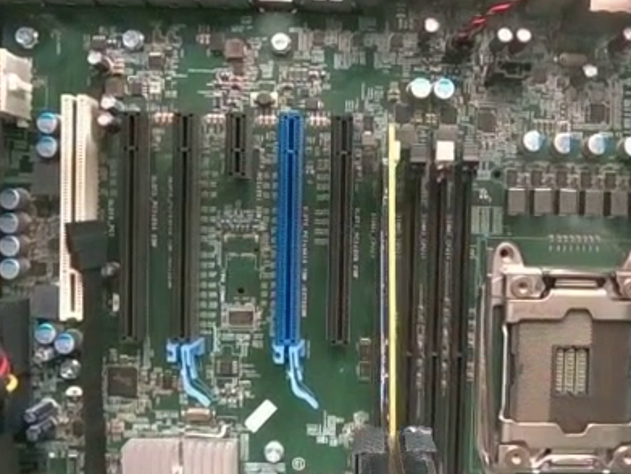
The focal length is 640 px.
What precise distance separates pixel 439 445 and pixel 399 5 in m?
0.18

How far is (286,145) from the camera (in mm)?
248

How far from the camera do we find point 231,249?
0.850 feet

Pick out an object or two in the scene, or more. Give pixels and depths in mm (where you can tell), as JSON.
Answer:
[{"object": "empty processor socket", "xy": [572, 366], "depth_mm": 253}, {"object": "ram", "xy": [394, 294]}]

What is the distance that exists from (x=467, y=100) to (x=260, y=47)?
0.09m

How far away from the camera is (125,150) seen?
25.1 cm

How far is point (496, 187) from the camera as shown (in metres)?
0.25

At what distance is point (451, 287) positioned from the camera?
0.25 metres

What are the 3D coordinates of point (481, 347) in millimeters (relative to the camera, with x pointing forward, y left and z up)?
(252, -67, -45)

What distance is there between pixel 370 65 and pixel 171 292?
12.0 cm

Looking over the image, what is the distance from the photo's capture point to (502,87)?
0.25 m

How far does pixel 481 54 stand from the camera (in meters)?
0.25

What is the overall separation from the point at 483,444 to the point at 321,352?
0.249ft

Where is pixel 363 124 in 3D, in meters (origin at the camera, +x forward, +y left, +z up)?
(0.255, -0.020, 0.045)

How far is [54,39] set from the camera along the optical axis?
10.18 inches
